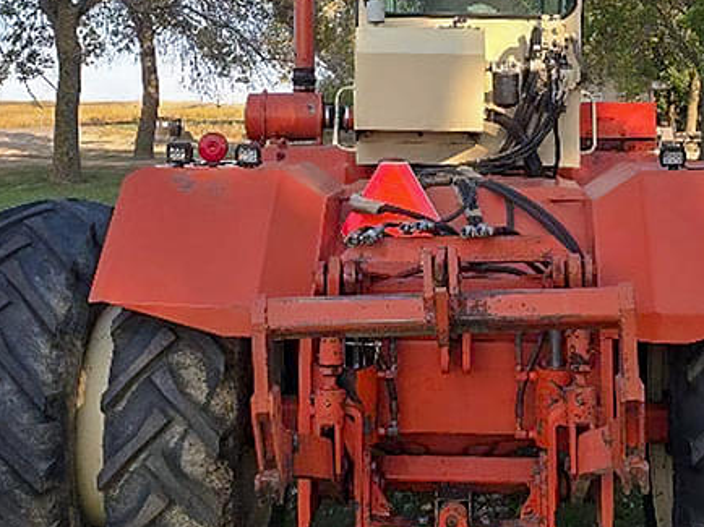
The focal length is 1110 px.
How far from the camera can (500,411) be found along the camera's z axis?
380cm

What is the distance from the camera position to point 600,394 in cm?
348

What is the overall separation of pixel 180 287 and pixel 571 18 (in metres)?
2.53

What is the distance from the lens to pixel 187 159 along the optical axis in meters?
4.47

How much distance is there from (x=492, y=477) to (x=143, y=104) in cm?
2780

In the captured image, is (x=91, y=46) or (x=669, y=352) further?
(x=91, y=46)

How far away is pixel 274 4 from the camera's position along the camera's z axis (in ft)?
77.4

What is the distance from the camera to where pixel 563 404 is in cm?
354

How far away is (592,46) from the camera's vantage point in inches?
1044

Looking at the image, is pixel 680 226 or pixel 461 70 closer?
pixel 680 226

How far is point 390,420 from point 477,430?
303 mm

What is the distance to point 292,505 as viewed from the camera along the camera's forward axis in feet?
16.9

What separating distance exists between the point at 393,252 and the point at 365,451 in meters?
0.71

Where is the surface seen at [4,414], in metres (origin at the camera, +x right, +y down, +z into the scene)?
(-1.20, 0.52, 4.06)

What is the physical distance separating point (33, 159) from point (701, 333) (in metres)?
29.7

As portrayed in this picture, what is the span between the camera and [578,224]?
4.03 meters

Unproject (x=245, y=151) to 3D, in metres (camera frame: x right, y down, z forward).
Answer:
(-0.41, -0.45, 4.45)

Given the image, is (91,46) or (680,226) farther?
(91,46)

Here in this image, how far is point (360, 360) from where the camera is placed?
380cm

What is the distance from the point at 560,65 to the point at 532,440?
1.90 metres

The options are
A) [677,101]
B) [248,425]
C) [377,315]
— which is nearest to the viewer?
[377,315]

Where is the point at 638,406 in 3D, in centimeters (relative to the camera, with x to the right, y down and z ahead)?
(90, 45, 345)

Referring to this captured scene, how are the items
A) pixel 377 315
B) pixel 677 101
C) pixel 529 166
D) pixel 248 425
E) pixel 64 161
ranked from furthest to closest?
pixel 677 101
pixel 64 161
pixel 529 166
pixel 248 425
pixel 377 315
